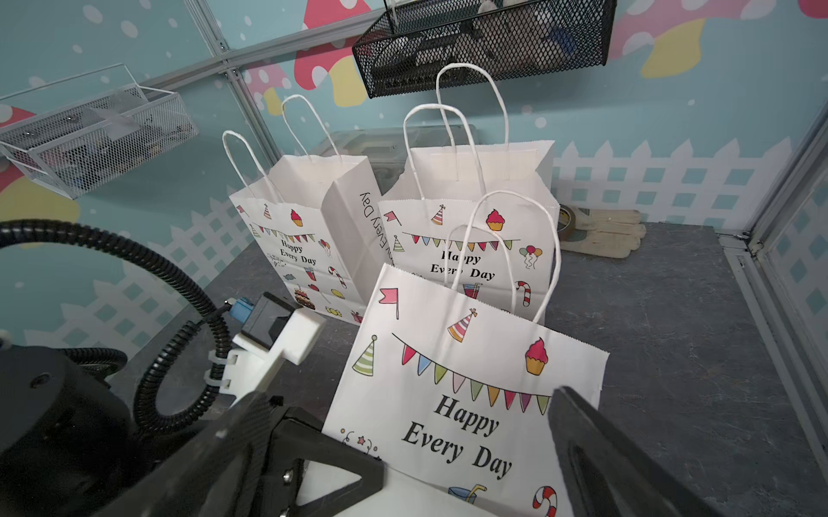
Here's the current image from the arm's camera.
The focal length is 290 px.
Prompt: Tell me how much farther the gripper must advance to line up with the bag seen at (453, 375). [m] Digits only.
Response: 0.093

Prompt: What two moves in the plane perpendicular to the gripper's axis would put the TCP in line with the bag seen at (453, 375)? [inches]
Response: right by 1.3, down by 3.5

